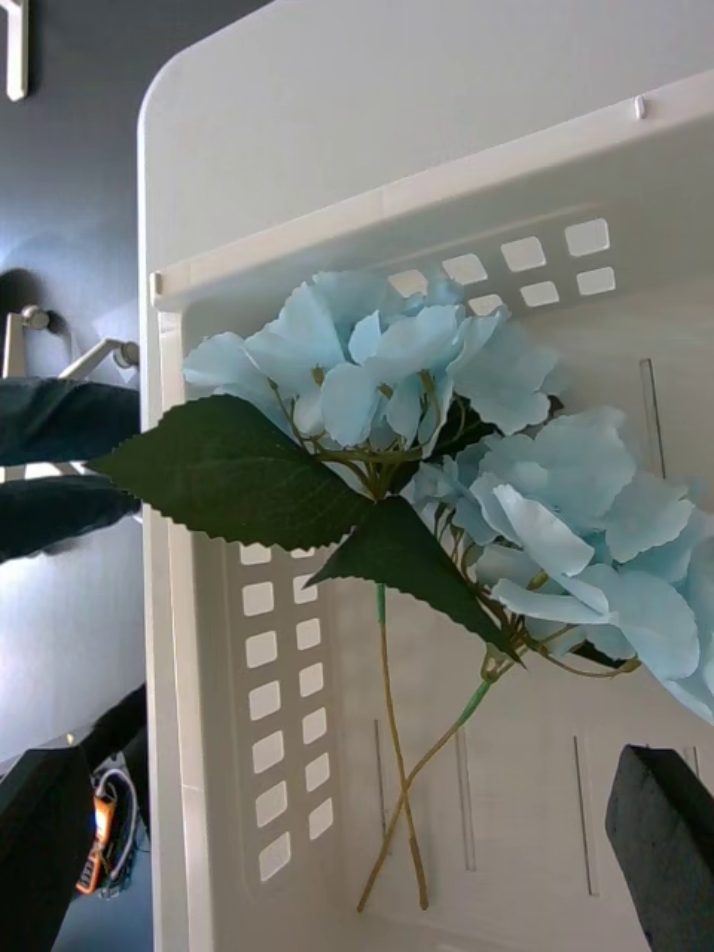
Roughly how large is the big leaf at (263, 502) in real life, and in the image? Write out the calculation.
True span ≈ 8.0 cm
Edge pixels: (158, 426), (322, 545)
Span in pixels = √((322 - 158)² + (545 - 426)²) = 203 px
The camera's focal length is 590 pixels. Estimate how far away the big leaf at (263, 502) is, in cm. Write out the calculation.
Depth = focal length · true span / span in pixels = 590 · 8.0 / 203 = 23.3 cm
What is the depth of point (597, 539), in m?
0.206
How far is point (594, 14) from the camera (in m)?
0.302
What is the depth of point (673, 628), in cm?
18.6
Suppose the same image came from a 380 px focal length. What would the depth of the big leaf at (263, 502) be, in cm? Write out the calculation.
Depth = focal length · true span / span in pixels = 380 · 8.0 / 203 = 15.0 cm
